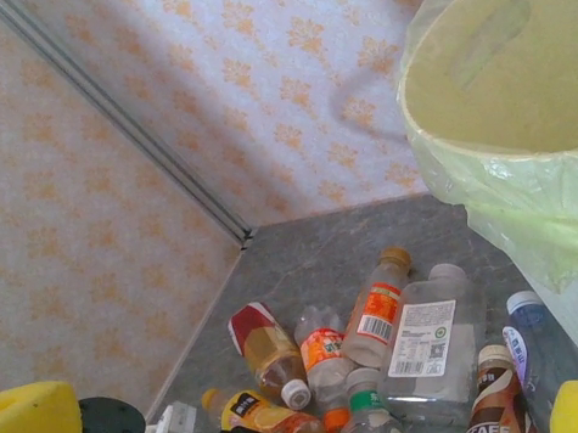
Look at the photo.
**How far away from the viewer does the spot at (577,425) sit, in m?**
In camera coordinates, the spot at (577,425) has a depth of 0.082 meters.

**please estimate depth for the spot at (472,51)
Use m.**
By my estimate, the spot at (472,51) is 0.333 meters from the camera.

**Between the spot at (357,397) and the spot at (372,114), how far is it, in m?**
The spot at (357,397) lies at a distance from the spot at (372,114) of about 0.366 meters.

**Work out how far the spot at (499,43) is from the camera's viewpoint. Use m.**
Looking through the camera, the spot at (499,43) is about 0.341 meters away.

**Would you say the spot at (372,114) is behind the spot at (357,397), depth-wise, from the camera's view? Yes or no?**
Yes

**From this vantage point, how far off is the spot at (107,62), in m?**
The distance between the camera and the spot at (107,62) comes out to 0.811 meters.

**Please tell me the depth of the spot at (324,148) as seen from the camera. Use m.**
The distance between the lens and the spot at (324,148) is 0.737 meters.

